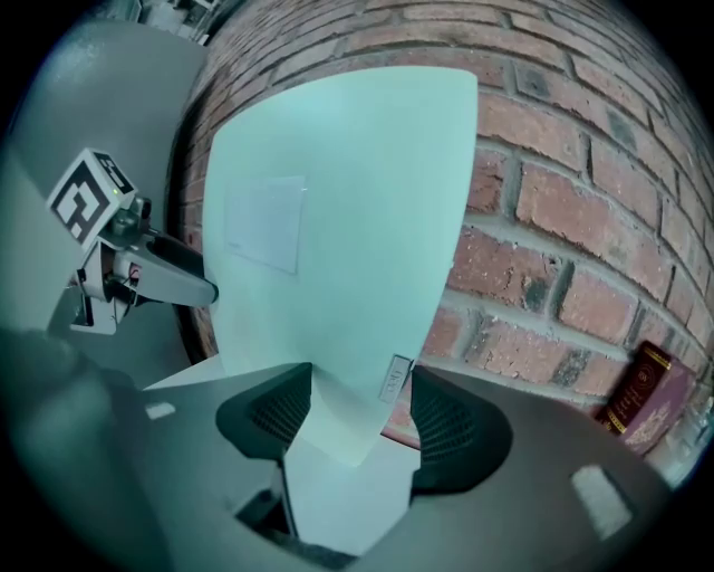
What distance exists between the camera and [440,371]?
0.073 metres

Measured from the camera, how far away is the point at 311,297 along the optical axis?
9.4cm

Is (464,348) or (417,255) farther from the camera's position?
(464,348)

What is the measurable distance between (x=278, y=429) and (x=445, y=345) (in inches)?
5.11

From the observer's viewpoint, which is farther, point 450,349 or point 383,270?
point 450,349

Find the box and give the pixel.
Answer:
(336, 223)

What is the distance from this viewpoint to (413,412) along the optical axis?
0.263ft

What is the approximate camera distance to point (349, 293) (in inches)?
3.29

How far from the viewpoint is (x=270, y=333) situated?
0.109 m

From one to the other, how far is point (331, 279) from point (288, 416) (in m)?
0.073

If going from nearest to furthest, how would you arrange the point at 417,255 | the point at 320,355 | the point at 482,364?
the point at 417,255
the point at 320,355
the point at 482,364

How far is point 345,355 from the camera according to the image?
89 mm

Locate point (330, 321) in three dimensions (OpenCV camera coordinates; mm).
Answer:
(-16, 21, 91)

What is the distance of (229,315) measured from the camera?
0.126 m

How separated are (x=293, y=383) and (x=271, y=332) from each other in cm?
4.8

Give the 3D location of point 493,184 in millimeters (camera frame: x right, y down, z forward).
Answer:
(93, -68, 88)

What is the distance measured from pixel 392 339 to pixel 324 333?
0.129 feet

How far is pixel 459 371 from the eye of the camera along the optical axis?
0.412 feet
